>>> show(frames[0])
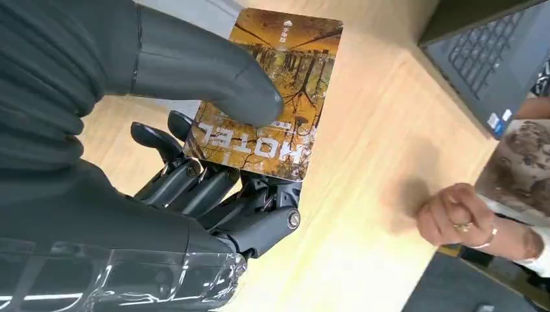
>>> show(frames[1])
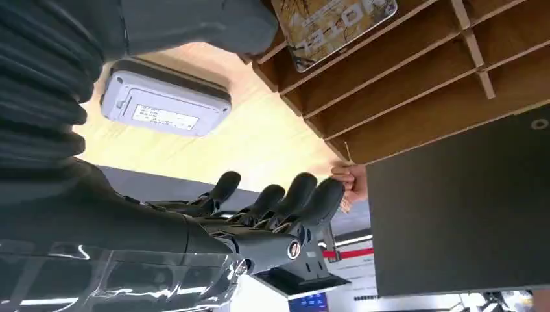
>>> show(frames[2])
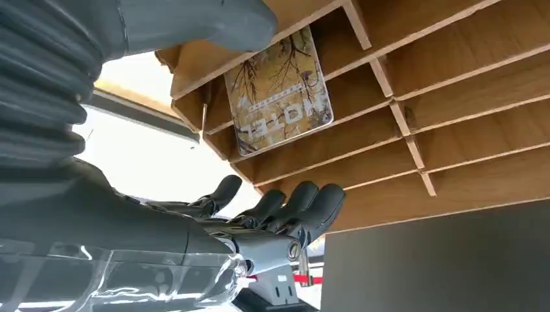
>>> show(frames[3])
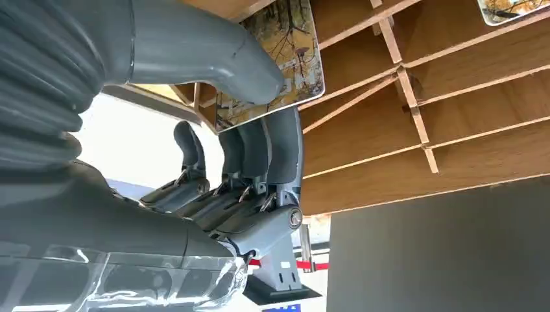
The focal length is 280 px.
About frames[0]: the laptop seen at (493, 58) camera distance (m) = 0.346
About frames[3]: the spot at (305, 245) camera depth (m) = 2.012
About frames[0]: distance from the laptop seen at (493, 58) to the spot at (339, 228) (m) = 0.286
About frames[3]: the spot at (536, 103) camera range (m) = 0.135
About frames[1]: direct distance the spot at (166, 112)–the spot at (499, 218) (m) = 0.312
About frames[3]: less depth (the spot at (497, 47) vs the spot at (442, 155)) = spot at (497, 47)
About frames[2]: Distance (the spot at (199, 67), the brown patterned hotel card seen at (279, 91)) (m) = 0.043
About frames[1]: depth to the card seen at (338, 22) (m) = 0.132
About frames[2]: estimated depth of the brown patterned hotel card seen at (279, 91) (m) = 0.135
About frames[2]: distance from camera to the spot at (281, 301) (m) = 1.414
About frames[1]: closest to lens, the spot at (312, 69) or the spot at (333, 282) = spot at (312, 69)
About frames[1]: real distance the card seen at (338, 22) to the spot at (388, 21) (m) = 0.028
